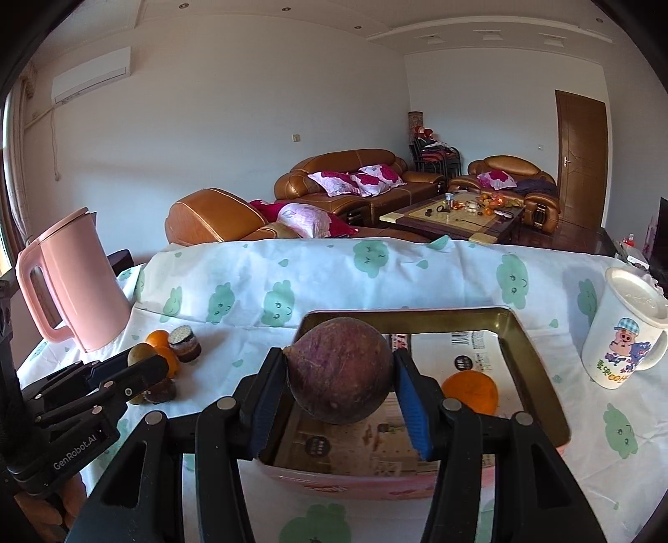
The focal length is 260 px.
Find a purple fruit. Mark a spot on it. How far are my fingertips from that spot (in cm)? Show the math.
Where the fingertips would meet: pixel (339, 358), depth: about 12.9 cm
Purple fruit: pixel (339, 366), depth: about 9.8 cm
Forward = object depth - fingertip depth = 9.8 - 12.9 = -3.1 cm
Right of the fingertips: about 0.0 cm
Down from the fingertips: about -0.6 cm
Straight-line distance = sqrt(forward^2 + right^2 + down^2) = sqrt((-3.1)^2 + 0.0^2 + (-0.6)^2) = 3.2 cm
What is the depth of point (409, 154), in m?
3.871
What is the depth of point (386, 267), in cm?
29.0
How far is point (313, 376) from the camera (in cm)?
9.9
